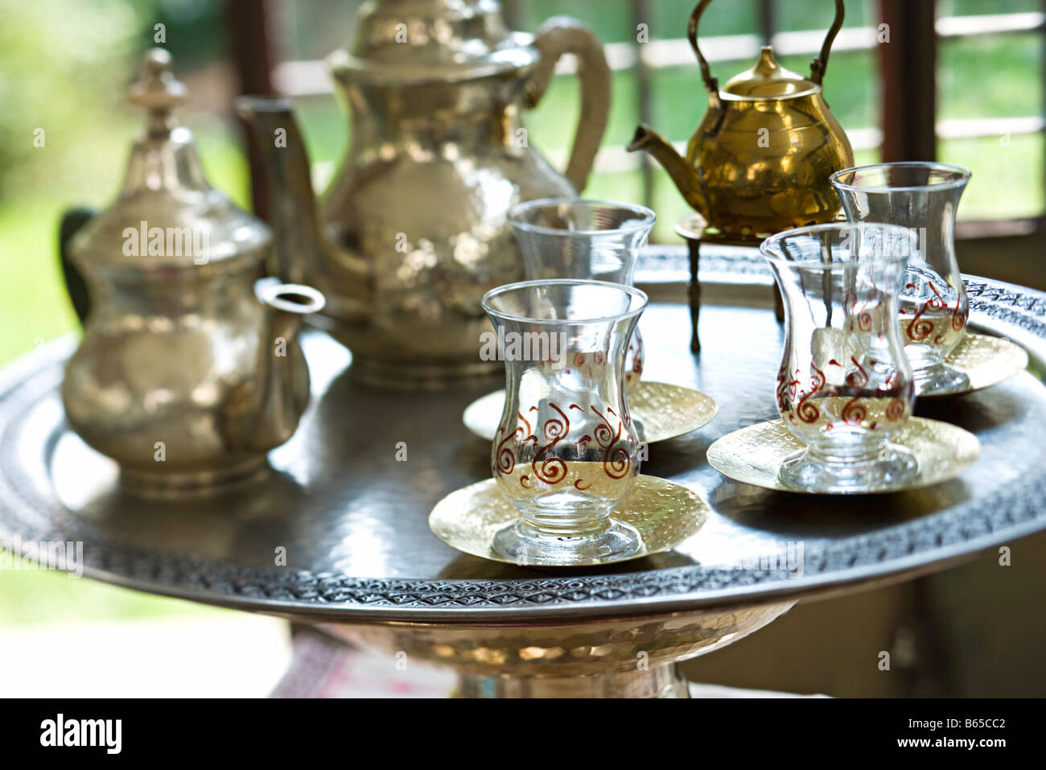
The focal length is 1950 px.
Would the silver teapot at 181,319 be farther from the viewpoint than the hammered silver saucer at 640,511?
(1) No (2) Yes
Answer: 2
Please report the distance between the lens and the tea glass with red swirl design at 564,420.
(1) 143cm (2) 35cm (3) 71cm
Answer: 3
How far away does the glass cup foot at 567,544 sit from the point where this was shot?
(1) 109cm (2) 71cm
Answer: 2
What depth would a depth sensor at the camera report for the spot at pixel 666,508?
(1) 168cm (2) 73cm (3) 111cm (4) 48cm
Answer: 2
As seen in the photo, which lies farther from the camera: the tray pedestal base at 566,650 or the teapot lid at 166,195?
(1) the tray pedestal base (2) the teapot lid
Answer: 2
How far is the spot at pixel 113,545 from me, looking through this camera?
(1) 270cm (2) 144cm (3) 77cm
Answer: 3
How much distance lies between the silver teapot at 181,319 and the teapot lid at 166,195, point to point?
(1) 9cm (2) 5cm
Answer: 2
i need the depth for the spot at pixel 35,516
(1) 122cm (2) 80cm (3) 187cm (4) 287cm
Answer: 2
